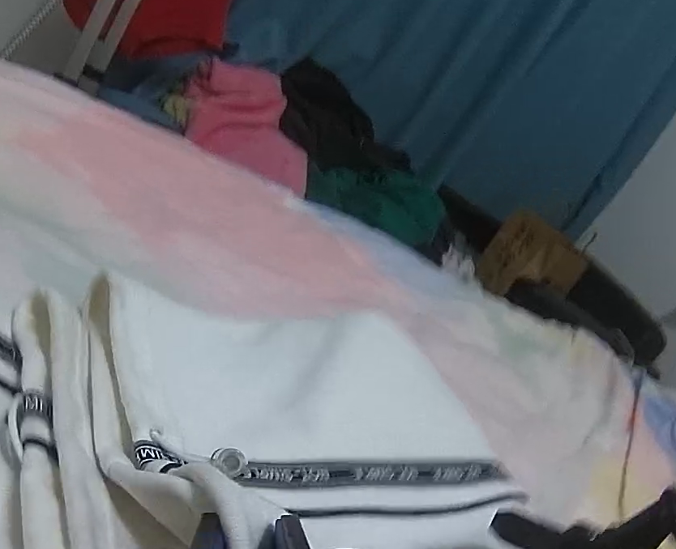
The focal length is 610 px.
[INFO] the spot at pixel [551, 258] distance from viewpoint: 1.83m
[INFO] measured depth of the spot at pixel [403, 68]: 1.78m
[INFO] farthest of the spot at pixel [626, 160] and the spot at pixel [139, 146]: the spot at pixel [626, 160]
[INFO] the spot at pixel [656, 206]/the spot at pixel [373, 160] farther from lens: the spot at pixel [656, 206]
